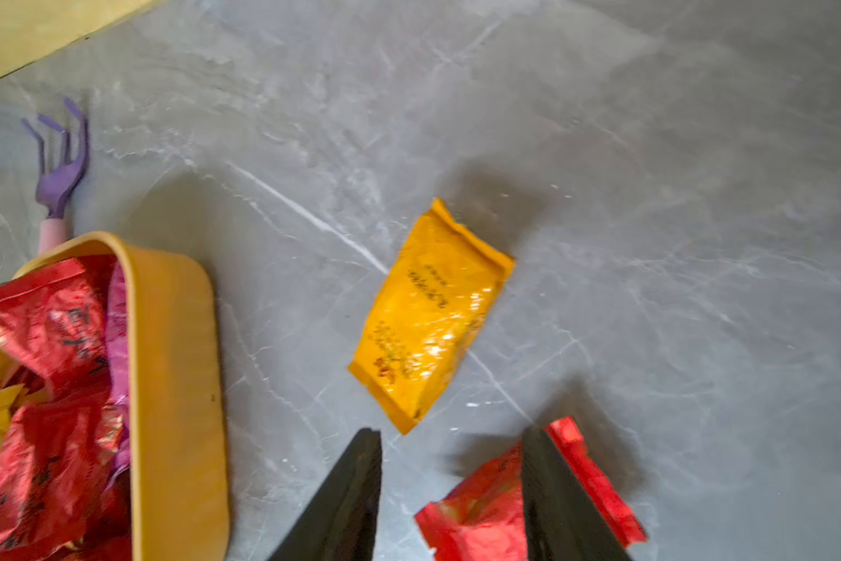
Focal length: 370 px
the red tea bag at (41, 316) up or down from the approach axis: down
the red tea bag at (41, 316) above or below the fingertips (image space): above
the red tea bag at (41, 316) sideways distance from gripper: left 9.6 inches
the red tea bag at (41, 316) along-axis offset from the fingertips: 4.6 inches
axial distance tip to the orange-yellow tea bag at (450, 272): 3.9 inches
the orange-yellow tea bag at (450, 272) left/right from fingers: right 0.1 inches
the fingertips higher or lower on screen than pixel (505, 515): higher
